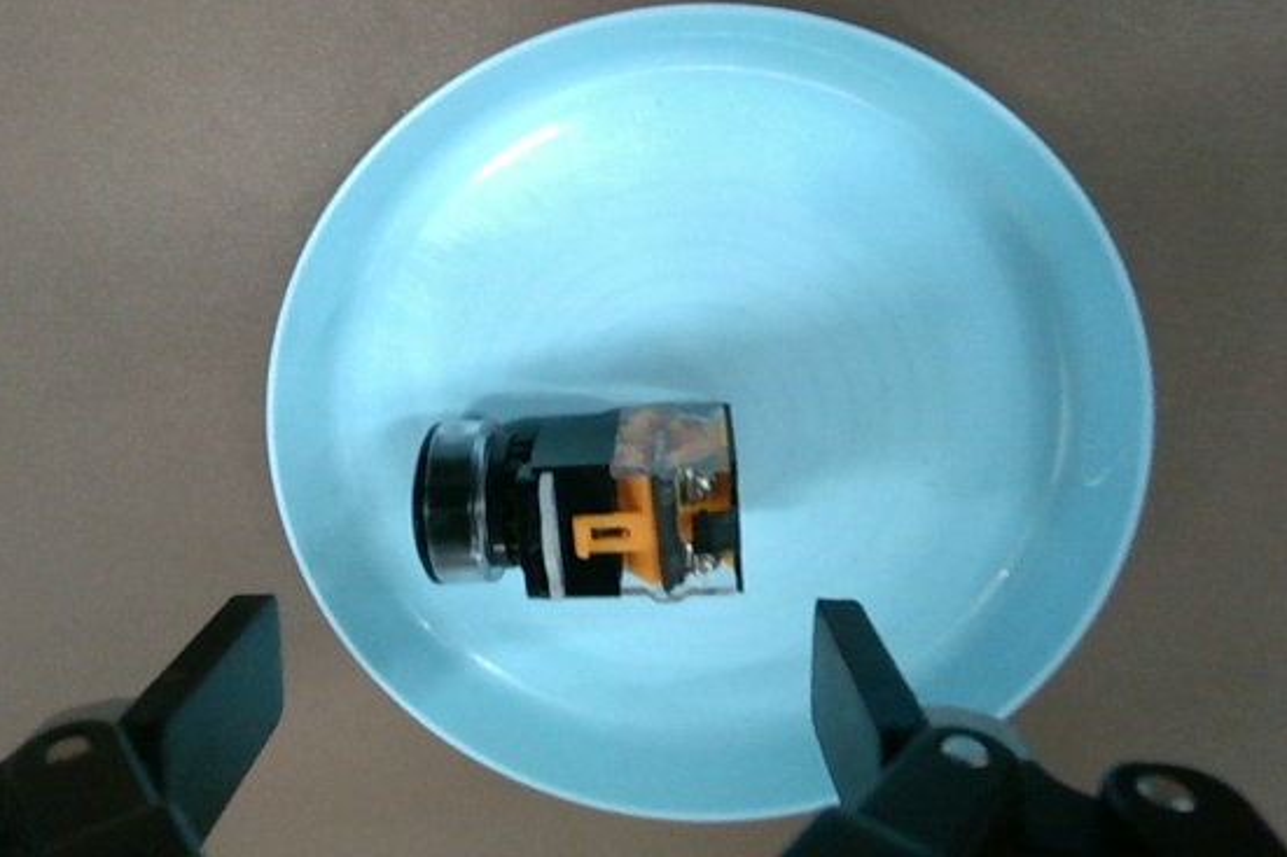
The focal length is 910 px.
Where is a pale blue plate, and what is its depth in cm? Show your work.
Position in the image: (968, 227)
Edge pixels: (318, 599), (1097, 215)
Span in pixels = √((1097 - 318)² + (599 - 215)²) = 869 px
Real span ≈ 18.4 cm
Distance = focal length · real span / span in pixels = 910 · 18.4 / 869 = 19.3 cm
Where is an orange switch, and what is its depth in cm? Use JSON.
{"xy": [587, 528], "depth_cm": 17.7}
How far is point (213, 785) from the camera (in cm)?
12.5
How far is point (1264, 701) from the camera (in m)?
0.221
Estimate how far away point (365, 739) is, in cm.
24.2
